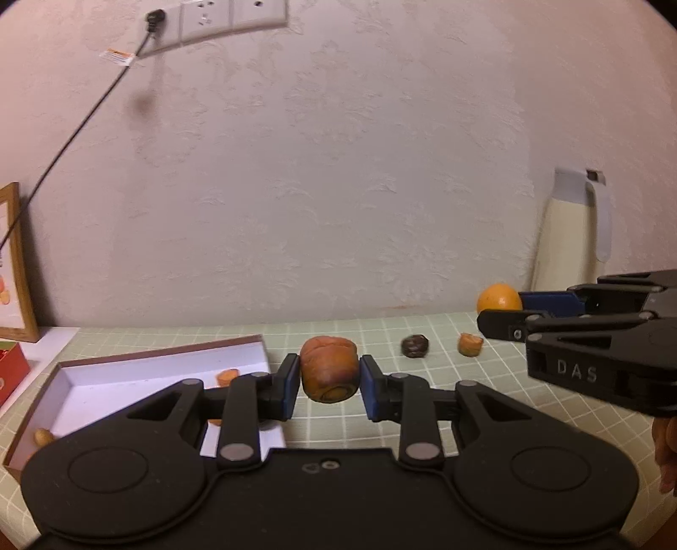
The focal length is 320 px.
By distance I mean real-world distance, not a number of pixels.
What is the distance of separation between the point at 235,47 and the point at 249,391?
504mm

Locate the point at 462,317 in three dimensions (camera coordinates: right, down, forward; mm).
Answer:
(221, 55, 507)

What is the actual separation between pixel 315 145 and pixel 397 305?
0.982 ft

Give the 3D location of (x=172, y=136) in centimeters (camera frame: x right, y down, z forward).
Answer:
(-25.8, -23.8, 41.7)

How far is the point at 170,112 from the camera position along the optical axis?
1.315ft

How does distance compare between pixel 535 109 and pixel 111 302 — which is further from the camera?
pixel 111 302

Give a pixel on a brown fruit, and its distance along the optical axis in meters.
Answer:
[329, 367], 0.140 meters

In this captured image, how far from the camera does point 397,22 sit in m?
0.361

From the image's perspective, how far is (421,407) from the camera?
0.269 feet

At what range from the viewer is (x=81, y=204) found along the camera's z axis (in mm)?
439

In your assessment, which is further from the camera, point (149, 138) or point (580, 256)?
point (149, 138)

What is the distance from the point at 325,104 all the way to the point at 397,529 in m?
0.488

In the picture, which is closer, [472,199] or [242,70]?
[242,70]

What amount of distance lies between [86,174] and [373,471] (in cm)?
63.5

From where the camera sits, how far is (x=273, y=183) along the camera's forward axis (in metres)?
0.459

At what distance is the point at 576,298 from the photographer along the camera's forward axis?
15.1 cm

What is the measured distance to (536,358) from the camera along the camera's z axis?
0.115 m

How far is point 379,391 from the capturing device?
0.109 meters
